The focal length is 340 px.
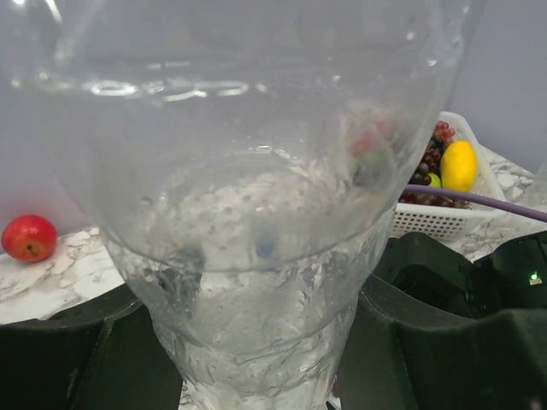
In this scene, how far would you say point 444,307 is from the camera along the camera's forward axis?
26.3cm

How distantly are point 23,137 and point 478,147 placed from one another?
2.596 ft

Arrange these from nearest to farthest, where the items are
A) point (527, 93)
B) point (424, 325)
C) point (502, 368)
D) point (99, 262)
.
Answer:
point (502, 368) < point (424, 325) < point (99, 262) < point (527, 93)

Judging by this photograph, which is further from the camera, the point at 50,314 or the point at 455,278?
the point at 50,314

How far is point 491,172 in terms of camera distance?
582mm

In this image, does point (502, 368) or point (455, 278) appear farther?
point (455, 278)

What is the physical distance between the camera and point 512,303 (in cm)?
24.3

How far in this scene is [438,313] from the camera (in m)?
0.076

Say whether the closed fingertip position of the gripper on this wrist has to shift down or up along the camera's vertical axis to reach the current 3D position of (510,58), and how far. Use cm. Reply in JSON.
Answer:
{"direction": "up", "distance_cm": 36.4}

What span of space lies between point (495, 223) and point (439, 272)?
49.0 centimetres

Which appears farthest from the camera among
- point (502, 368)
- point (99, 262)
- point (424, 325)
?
point (99, 262)

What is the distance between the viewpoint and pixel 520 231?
61.9 cm

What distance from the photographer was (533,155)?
778mm

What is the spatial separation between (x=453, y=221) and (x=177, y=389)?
535 millimetres

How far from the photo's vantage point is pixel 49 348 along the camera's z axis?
5.0 cm

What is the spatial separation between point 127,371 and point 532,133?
3.144ft

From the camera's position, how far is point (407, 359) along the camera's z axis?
0.055m

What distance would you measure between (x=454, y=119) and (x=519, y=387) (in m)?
0.816

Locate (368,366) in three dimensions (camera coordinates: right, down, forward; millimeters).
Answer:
(22, 37, 77)

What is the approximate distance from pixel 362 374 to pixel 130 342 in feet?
0.186

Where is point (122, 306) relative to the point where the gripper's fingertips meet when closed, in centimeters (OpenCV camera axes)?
(-3.1, 0.5, -6.8)

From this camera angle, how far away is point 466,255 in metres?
0.579

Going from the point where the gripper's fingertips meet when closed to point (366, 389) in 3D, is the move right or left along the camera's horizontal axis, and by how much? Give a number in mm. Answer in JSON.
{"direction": "right", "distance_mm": 28}

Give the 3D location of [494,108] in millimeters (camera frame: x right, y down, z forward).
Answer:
(547, -251, 828)

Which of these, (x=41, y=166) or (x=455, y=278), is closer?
(x=455, y=278)

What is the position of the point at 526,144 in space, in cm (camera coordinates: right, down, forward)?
(59.4, -15.3, 78.6)

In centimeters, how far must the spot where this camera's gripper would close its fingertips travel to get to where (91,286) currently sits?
51.1
